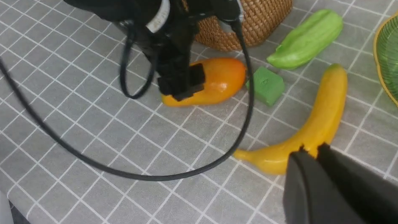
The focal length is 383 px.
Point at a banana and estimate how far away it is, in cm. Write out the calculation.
Location: (321, 118)
Edges: (258, 169), (347, 89)
Apparent size = √((347 - 258)² + (169 - 89)²) = 120 px
True size ≈ 15.2 cm
Depth = focal length · true size / apparent size = 383 · 15.2 / 120 = 48.5 cm
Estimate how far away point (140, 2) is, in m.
0.31
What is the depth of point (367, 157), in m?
0.46
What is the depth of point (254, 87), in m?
0.51
